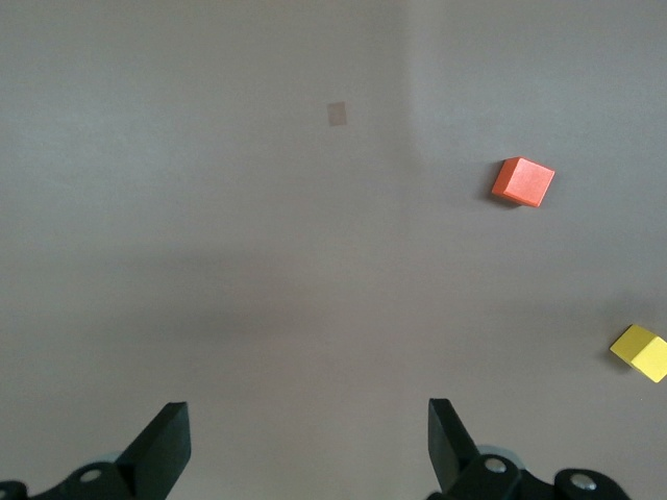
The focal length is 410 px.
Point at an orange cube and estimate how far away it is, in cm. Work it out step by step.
Location: (524, 179)
Endpoints: (500, 172), (545, 191)
Size in pixels = sqrt((545 - 500)^2 + (191 - 172)^2) = 49 px
Real size: about 5.9 cm
Depth = focal length * real size / size in pixels = 410 * 5.9 / 49 = 49.4 cm
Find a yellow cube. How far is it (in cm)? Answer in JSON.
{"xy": [640, 348], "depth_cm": 54.4}
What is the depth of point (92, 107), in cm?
54.8
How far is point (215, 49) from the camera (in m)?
0.529
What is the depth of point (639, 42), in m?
0.510
